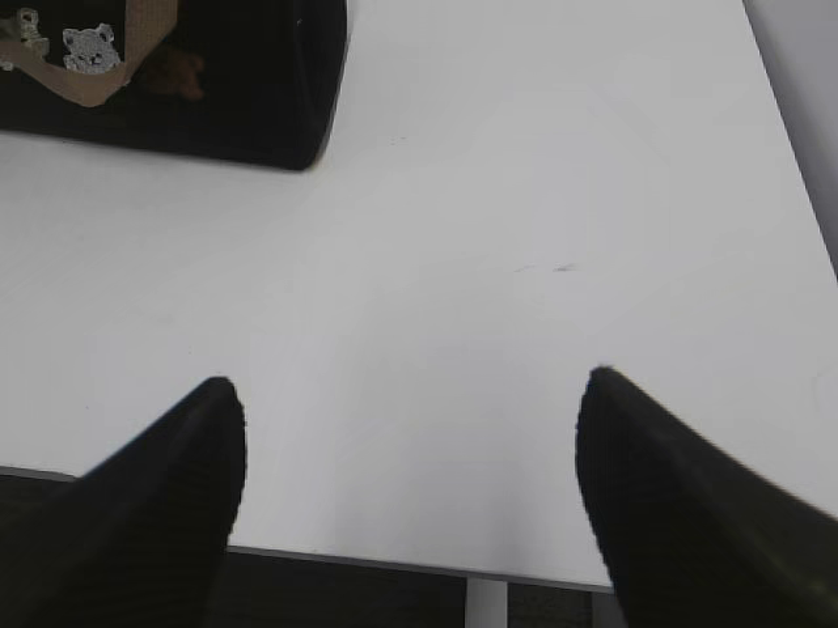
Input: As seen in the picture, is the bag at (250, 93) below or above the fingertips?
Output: Above.
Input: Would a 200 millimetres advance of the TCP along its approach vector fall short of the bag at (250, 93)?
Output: Yes.
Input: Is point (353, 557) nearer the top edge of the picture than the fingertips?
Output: No.
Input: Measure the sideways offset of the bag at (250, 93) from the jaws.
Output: Left 88 millimetres.
